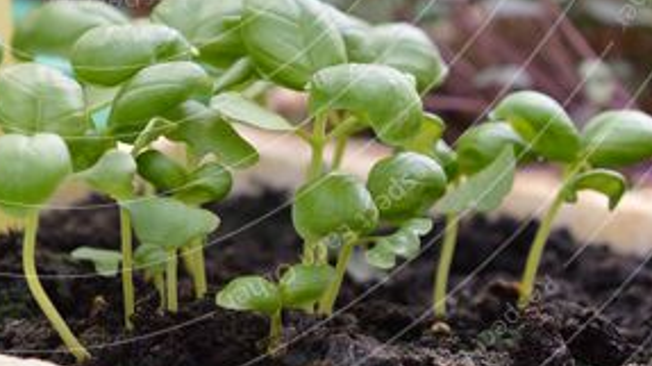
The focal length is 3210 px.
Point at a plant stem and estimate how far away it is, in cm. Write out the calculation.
Position in the image: (42, 294)
Opposite edges: (26, 217), (78, 362)
Span in pixels = √((78 - 26)² + (362 - 217)²) = 154 px
Actual span ≈ 2.1 cm
Depth = focal length · actual span / span in pixels = 3210 · 2.1 / 154 = 43.8 cm
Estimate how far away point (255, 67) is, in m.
0.45
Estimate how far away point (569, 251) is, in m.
0.51
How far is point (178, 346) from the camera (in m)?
0.45
